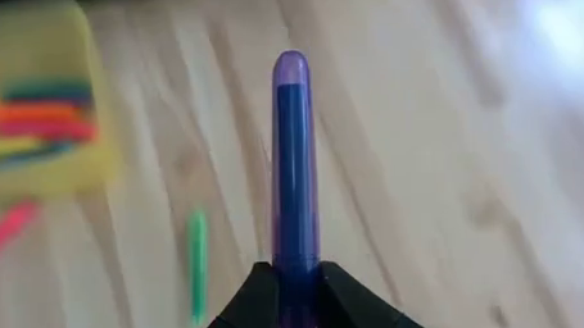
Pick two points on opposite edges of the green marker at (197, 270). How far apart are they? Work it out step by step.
Actual size: about 8.6 cm
Edge pixels: (197, 212), (197, 324)
Size in the image = 324 - 212 = 112 px
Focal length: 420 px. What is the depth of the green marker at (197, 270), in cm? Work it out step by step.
Depth = focal length * actual size / size in the image = 420 * 8.6 / 112 = 32.2 cm
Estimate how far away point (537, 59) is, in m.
0.380
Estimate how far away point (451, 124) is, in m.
0.358
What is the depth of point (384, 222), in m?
0.330
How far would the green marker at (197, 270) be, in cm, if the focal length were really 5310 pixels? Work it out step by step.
Depth = focal length * actual size / size in the image = 5310 * 8.6 / 112 = 407.7 cm
